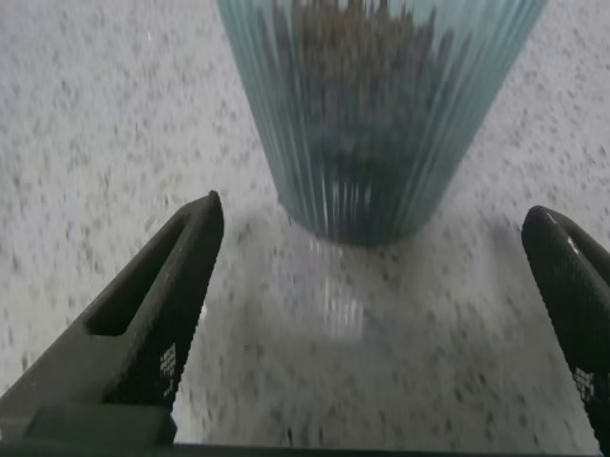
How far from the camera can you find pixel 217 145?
0.186 meters

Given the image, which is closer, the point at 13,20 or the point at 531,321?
the point at 531,321

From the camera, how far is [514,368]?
0.129 meters

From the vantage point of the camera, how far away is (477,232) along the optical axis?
0.511 ft

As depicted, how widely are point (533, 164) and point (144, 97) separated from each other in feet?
0.597

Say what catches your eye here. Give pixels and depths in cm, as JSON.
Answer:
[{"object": "cup", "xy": [371, 114], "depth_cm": 9.5}]

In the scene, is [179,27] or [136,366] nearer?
[136,366]

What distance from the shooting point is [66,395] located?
6.7cm

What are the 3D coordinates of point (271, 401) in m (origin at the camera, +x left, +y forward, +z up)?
(0.010, 0.129, -0.054)

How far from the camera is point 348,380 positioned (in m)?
0.131

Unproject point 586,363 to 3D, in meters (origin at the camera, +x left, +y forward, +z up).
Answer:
(-0.064, 0.087, -0.031)

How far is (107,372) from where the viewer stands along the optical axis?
0.232 feet

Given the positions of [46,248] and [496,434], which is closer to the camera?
[496,434]

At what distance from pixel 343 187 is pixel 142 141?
11.0cm

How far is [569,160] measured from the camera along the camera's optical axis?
171 millimetres

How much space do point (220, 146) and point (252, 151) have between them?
0.015m

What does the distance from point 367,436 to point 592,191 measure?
13.4 centimetres

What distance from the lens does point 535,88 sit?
19.6cm
